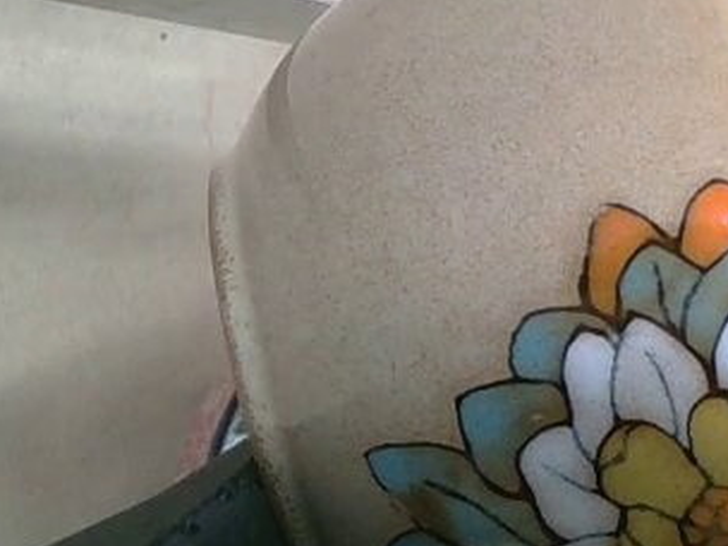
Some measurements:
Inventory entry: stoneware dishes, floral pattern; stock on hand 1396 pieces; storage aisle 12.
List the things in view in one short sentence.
There is a speckled tan dish with a painted flower, a dark object, part of a pinkish item behind it, and a pale, smooth surface.

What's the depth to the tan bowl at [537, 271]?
about 10.1 cm

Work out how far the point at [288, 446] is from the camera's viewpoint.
about 11.7 cm

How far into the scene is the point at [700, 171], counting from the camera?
about 9.6 cm

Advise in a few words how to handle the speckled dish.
Grip the rim gently; avoid knocking it.

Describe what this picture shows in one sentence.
A close-up of a speckled tan dish painted with a colourful flower, against a pale, smooth surface with a dark object at the lower left.

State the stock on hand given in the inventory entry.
The stock on hand is 1396 pieces.

